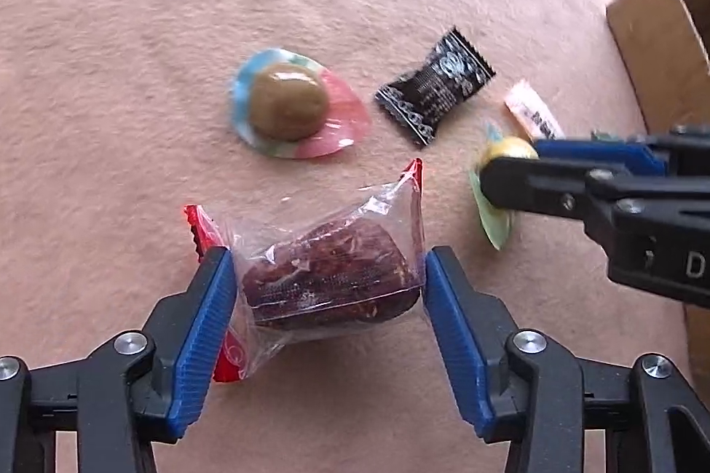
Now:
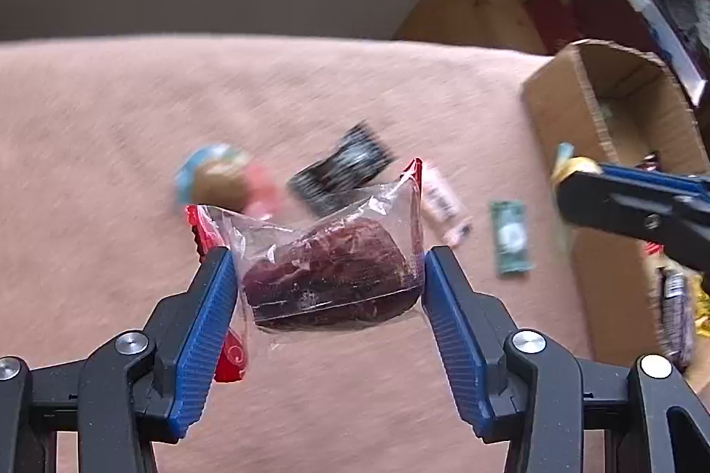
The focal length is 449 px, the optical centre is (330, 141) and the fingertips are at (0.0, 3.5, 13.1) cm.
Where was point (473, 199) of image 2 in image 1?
[574, 126]
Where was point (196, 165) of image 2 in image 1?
[254, 74]
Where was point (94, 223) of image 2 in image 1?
[118, 153]
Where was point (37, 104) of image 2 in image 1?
[43, 5]
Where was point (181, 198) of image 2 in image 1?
[236, 116]
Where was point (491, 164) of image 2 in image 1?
[587, 89]
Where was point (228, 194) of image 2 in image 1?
[299, 109]
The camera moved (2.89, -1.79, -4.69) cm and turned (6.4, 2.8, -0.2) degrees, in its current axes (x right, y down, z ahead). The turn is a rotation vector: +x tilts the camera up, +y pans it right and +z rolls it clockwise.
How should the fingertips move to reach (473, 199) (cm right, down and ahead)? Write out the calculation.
Match in image 1: (574, 126)
Lens distortion: too large to triangulate
Depth: about 25.8 cm
Right of the camera: about 8.6 cm
Down from the camera: about 3.4 cm
Offset = (right, down, depth) - fingertips = (8.6, 3.4, 25.8) - (0.0, 3.5, 13.1) = (8.6, -0.1, 12.7) cm
Would the fingertips close on that exact spot? no
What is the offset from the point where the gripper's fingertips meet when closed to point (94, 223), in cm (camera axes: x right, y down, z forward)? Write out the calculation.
Match in image 1: (118, 153)
Lens distortion: too large to triangulate
Depth: about 17.8 cm
Right of the camera: about -10.5 cm
Down from the camera: about 3.7 cm
Offset = (right, down, depth) - fingertips = (-10.5, 3.7, 17.8) - (0.0, 3.5, 13.1) = (-10.5, 0.2, 4.7) cm
Would the fingertips close on that exact spot? no
